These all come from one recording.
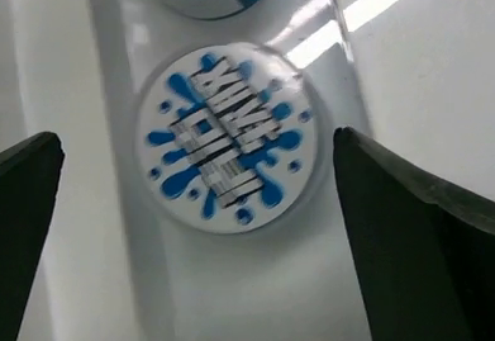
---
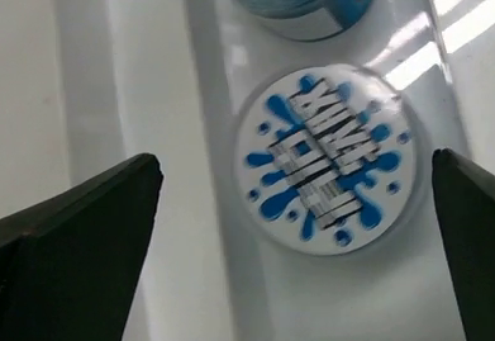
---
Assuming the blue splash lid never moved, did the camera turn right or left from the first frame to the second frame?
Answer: left
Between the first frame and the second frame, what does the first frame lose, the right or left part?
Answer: left
